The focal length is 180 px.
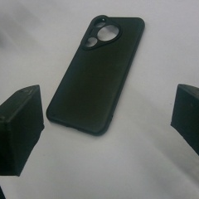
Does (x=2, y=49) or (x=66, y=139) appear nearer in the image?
(x=66, y=139)

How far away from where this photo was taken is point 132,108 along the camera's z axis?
188mm

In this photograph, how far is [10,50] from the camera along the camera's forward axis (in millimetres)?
303

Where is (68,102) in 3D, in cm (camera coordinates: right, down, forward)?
(-3.5, 0.3, 20.4)

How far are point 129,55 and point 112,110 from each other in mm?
70

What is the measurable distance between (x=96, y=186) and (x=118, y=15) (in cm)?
22.6

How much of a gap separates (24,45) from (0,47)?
0.180ft

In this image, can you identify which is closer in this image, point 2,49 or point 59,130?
point 59,130

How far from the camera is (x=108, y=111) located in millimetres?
185

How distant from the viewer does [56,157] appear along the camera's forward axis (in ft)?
0.618

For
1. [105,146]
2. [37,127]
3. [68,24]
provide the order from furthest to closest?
[68,24]
[105,146]
[37,127]

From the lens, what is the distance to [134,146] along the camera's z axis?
6.68 inches

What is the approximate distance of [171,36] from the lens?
0.215 m

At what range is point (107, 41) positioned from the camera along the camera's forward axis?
0.742 feet

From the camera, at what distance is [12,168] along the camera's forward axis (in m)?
0.074

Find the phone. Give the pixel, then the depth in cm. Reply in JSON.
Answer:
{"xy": [95, 72], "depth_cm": 21.2}

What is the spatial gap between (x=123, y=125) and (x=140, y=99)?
0.033 metres

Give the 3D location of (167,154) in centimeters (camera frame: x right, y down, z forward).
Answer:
(5.9, 4.8, 15.8)
